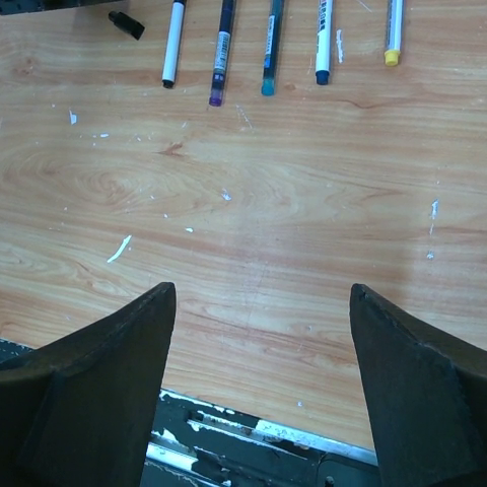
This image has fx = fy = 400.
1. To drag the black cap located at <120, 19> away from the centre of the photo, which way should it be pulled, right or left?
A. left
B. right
A
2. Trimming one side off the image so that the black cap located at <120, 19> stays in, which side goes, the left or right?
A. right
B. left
A
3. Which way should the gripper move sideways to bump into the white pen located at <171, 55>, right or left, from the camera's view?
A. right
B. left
B
